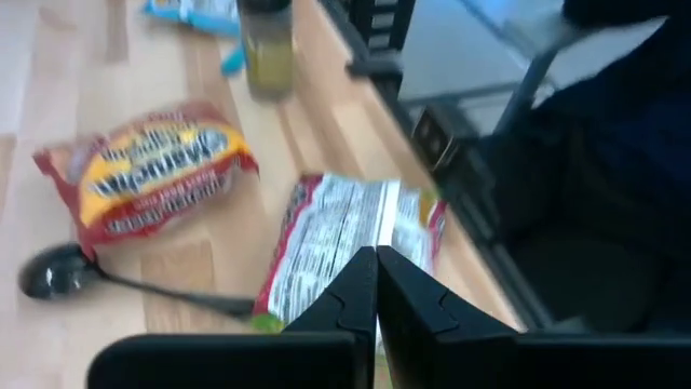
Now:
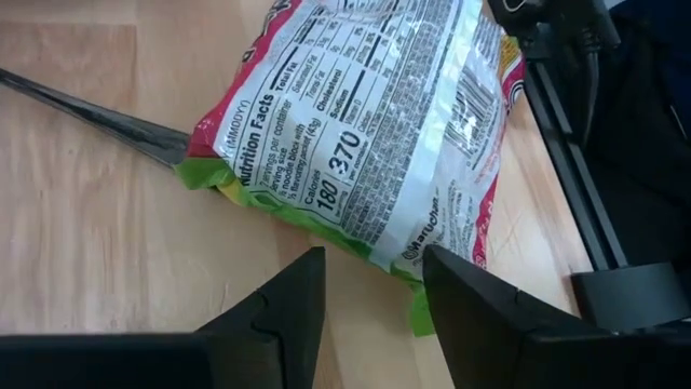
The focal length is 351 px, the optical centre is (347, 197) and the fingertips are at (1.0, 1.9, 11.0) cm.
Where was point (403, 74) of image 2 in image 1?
[357, 246]
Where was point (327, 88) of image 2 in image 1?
[319, 264]
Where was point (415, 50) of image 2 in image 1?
[362, 229]
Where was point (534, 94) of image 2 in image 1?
[463, 216]
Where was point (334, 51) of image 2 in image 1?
[319, 244]
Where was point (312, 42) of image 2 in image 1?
[308, 241]
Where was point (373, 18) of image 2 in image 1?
[338, 215]
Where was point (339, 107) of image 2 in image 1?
[327, 272]
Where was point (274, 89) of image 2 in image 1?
[293, 271]
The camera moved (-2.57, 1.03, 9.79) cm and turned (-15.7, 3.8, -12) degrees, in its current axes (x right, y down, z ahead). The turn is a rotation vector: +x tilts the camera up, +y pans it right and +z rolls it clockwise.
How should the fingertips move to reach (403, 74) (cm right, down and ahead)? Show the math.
Match in image 1: (357, 246)
Lens distortion: small
Corrected for the turn = (357, 246) rotated by (15.7, -3.8, 12) degrees = (333, 148)
Parallax in y = 148 - 74 = 74 px
Pixels from centre = 148 - 197 = -49 px
Depth = (focal length * move down - pixels from centre * move ahead) / parallax = (351 * 1.03 - (-49) * 9.79) / 74 = (361.53 - (-479.71)) / 74 = 841.24 / 74 = 11.4 cm
Right of the camera = (x - centre x) * depth / focal length = (403 - 347) * 11.4 / 351 = 1.8 cm
Down from the camera = (y - centre y) * depth / focal length = (74 - 197) * 11.4 / 351 = -4.0 cm
Offset = (right, down, depth) - fingertips = (1.8, -4.0, 11.4) - (1.0, 1.9, 11.0) = (0.8, -5.9, 0.4) cm
Between the fingers? no
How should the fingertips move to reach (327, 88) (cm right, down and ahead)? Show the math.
Match in image 1: (319, 264)
Lens distortion: small
Corrected for the turn = (319, 264) rotated by (15.7, -3.8, 12) degrees = (293, 158)
Parallax in y = 158 - 88 = 70 px
Pixels from centre = 158 - 197 = -39 px
Depth = (focal length * move down - pixels from centre * move ahead) / parallax = (351 * 1.03 - (-39) * 9.79) / 70 = (361.53 - (-381.81)) / 70 = 743.34 / 70 = 10.6 cm
Right of the camera = (x - centre x) * depth / focal length = (327 - 347) * 10.6 / 351 = -0.6 cm
Down from the camera = (y - centre y) * depth / focal length = (88 - 197) * 10.6 / 351 = -3.3 cm
Offset = (right, down, depth) - fingertips = (-0.6, -3.3, 10.6) - (1.0, 1.9, 11.0) = (-1.6, -5.2, -0.4) cm
Between the fingers? no
